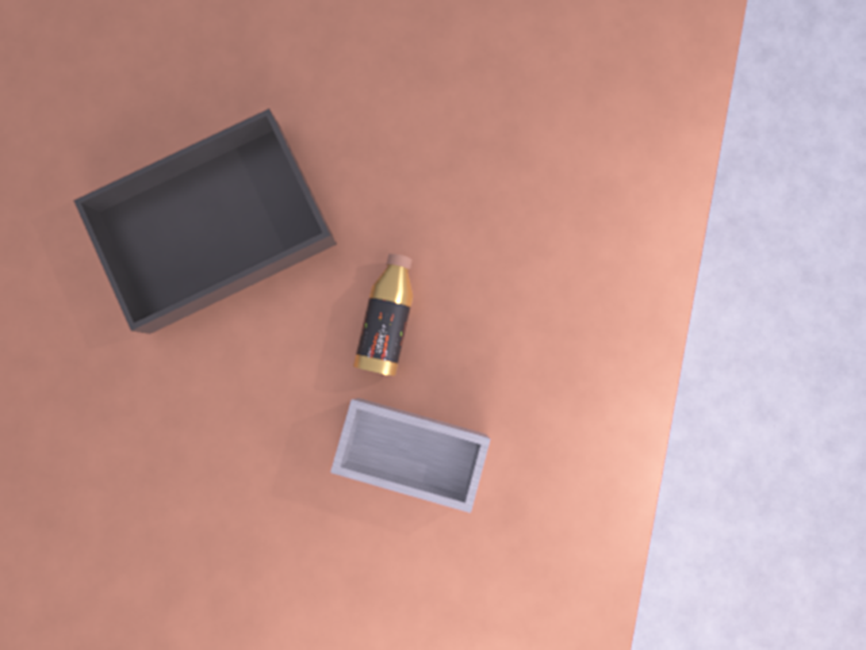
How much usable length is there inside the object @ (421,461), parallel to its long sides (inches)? approx. 5.8 inches
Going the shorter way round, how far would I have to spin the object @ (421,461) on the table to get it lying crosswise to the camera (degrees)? approx. 16 degrees
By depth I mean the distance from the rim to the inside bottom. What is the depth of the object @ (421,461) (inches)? approx. 2.1 inches
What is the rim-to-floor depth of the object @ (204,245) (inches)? approx. 1.6 inches
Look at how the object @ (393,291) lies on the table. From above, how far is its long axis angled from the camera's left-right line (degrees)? approx. 78 degrees
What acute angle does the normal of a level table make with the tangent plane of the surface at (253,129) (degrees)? approx. 1 degree
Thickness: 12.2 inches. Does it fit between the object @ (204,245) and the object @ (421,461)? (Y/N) N
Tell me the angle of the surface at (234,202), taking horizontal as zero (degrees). approx. 0 degrees
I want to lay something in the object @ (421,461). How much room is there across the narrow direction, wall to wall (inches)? approx. 2.7 inches
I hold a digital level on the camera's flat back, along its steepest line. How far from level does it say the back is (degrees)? approx. 5 degrees
